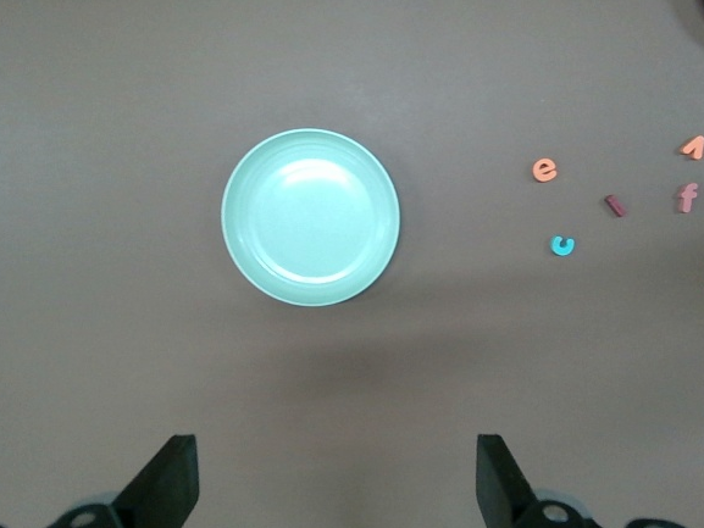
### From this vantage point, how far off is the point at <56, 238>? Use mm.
Approximately 569 mm

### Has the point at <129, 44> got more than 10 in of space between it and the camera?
Yes

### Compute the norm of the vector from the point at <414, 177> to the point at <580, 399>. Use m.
Approximately 0.339 m

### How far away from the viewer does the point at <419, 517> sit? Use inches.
Approximately 23.7 in

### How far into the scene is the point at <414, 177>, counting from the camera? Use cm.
Approximately 53.9 cm

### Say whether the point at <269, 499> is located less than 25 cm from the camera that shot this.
No

